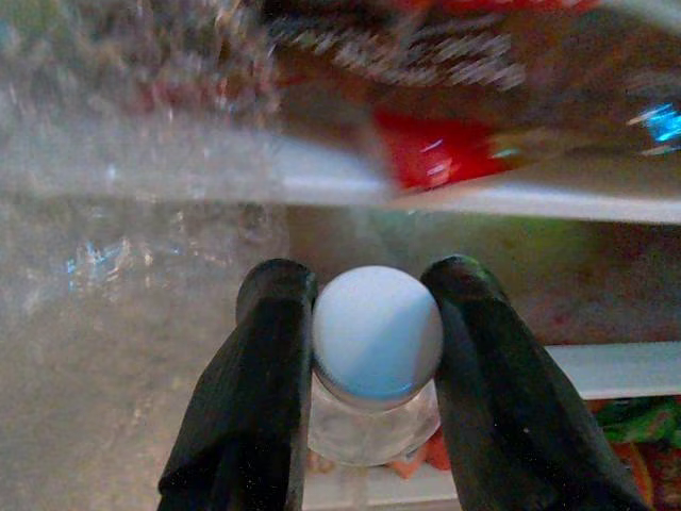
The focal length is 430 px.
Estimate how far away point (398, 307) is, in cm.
8.4
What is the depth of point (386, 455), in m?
0.112
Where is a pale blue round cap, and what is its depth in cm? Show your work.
Pixel: (377, 332)
Edges: (377, 266), (377, 407)
Span in the image = 407 − 266 = 141 px
True span ≈ 2.7 cm
Distance = focal length × true span / span in the image = 430 × 2.7 / 141 = 8.2 cm
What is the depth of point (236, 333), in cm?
7.3
